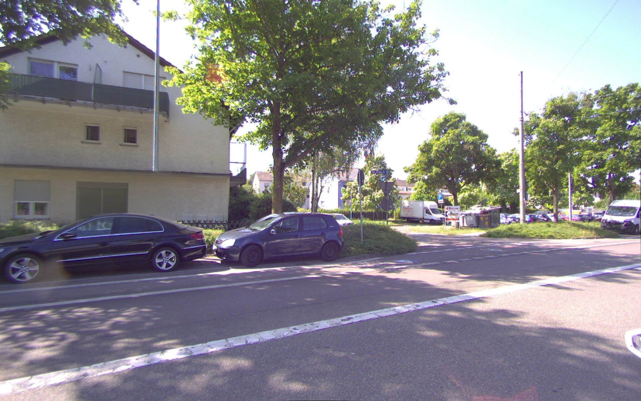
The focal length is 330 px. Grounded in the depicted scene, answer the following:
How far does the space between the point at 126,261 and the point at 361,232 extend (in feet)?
27.8

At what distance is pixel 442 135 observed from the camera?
26189 mm

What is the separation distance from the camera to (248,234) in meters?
9.33

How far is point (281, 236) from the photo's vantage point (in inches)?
384

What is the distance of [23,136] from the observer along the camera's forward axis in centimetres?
1497

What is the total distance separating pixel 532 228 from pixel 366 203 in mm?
23412

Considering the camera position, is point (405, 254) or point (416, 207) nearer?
point (405, 254)

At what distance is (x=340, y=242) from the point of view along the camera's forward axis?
10.9 metres

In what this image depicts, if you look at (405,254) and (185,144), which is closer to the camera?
(405,254)

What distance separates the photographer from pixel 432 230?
24.9 meters

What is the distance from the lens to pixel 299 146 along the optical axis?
1306cm

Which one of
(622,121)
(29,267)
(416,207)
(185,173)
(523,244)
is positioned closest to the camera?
(29,267)

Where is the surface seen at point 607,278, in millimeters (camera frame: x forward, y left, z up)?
(6854, -5935, -1518)

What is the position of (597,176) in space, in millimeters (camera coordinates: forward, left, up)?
(28127, -23515, 2169)

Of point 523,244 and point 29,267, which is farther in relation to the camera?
point 523,244

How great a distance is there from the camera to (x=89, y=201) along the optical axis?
1600cm

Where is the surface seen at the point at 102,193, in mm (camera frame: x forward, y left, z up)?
(16154, 10846, 426)

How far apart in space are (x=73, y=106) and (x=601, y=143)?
127 ft

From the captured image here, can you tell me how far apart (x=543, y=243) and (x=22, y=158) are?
23.7 meters

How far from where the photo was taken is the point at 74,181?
15779mm

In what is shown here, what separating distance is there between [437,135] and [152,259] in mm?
25265

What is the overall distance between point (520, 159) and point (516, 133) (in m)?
2.07

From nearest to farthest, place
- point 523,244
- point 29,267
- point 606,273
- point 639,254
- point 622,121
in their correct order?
point 29,267
point 606,273
point 639,254
point 523,244
point 622,121
